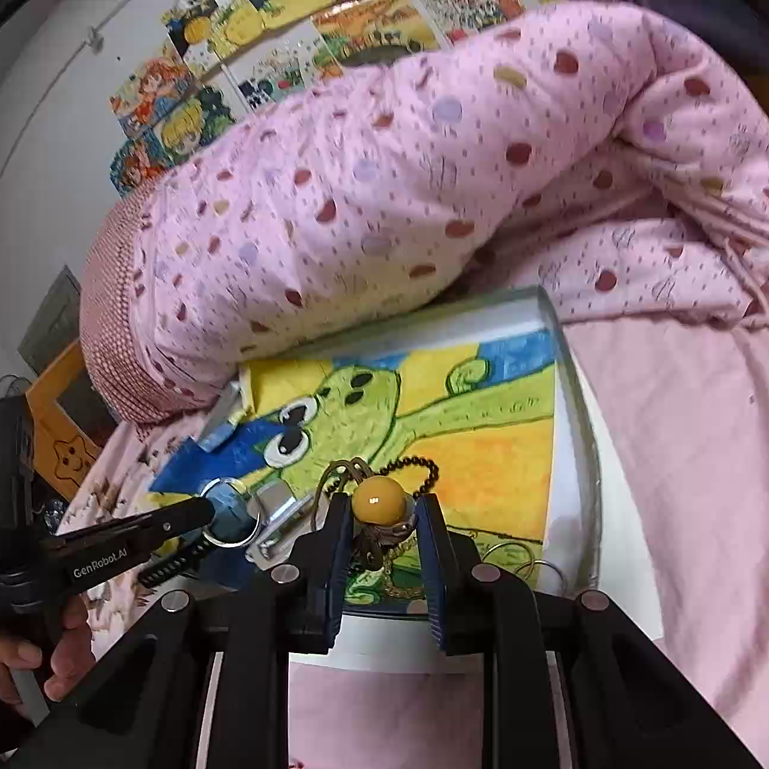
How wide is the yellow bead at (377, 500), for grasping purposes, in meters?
0.018
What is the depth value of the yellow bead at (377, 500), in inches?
4.5
